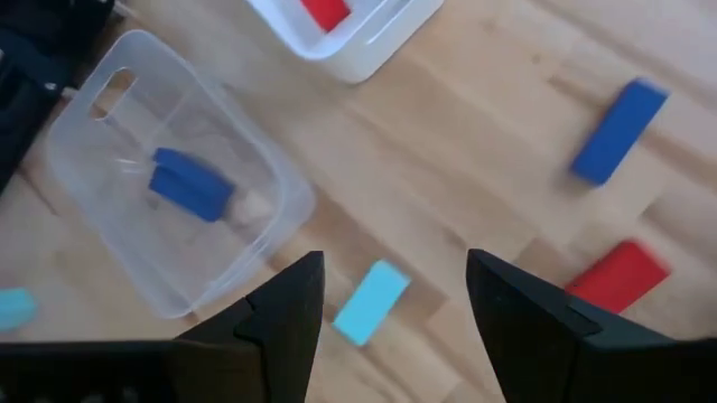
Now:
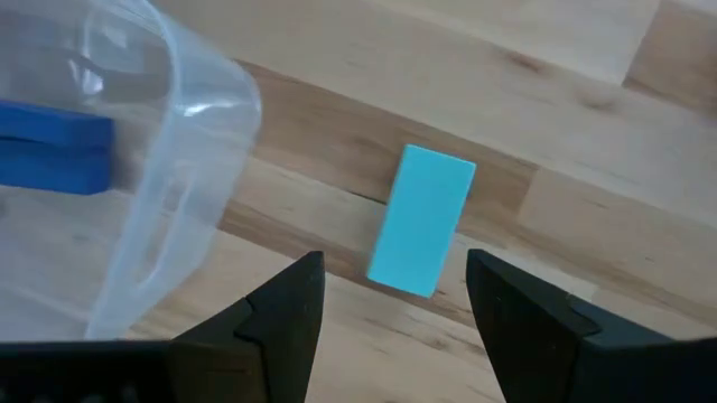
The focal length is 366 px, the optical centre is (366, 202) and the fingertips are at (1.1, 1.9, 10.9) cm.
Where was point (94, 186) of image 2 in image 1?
[210, 215]
